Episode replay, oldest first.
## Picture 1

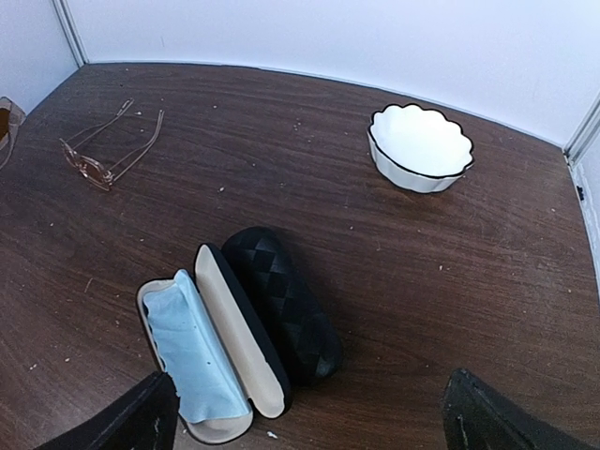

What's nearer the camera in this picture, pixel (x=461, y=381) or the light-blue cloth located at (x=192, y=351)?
pixel (x=461, y=381)

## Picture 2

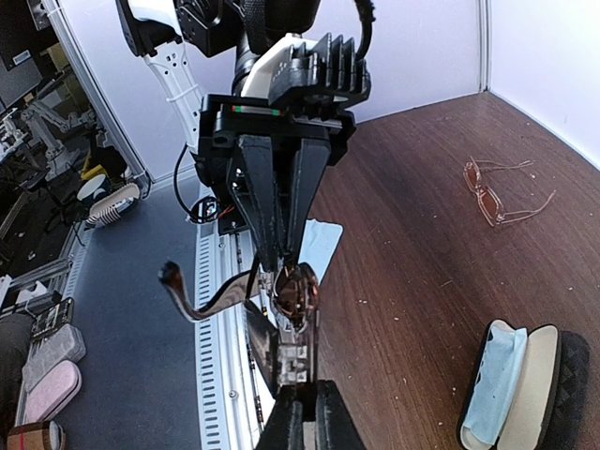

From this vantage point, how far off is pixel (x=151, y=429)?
roughly 341mm

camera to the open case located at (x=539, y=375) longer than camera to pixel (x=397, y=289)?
no

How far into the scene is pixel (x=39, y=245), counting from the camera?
roughly 2317mm

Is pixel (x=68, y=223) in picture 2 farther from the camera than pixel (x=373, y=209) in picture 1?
yes

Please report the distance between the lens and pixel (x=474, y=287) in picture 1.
roughly 303mm

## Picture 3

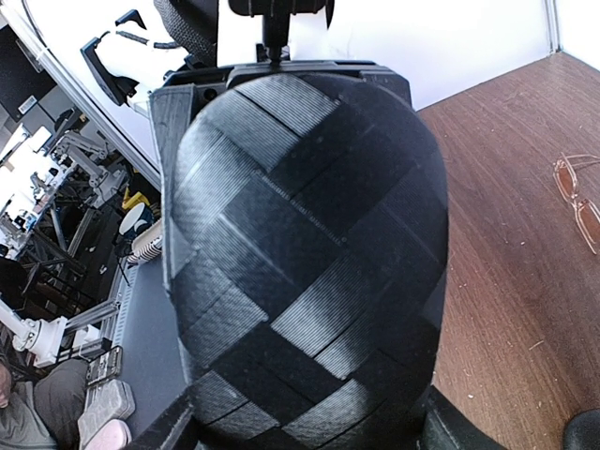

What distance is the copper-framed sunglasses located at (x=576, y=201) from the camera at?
roughly 312mm

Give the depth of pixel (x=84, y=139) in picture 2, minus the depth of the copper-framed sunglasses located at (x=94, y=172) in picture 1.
698mm

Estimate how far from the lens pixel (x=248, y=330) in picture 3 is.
roughly 60mm

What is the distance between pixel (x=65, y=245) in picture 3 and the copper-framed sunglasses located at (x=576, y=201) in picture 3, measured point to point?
roughly 4217mm

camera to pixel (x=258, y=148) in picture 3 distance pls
roughly 59mm

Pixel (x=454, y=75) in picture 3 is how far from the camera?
roughly 584mm

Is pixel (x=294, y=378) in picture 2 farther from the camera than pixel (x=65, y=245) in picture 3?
no

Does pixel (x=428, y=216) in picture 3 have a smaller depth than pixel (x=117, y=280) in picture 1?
yes

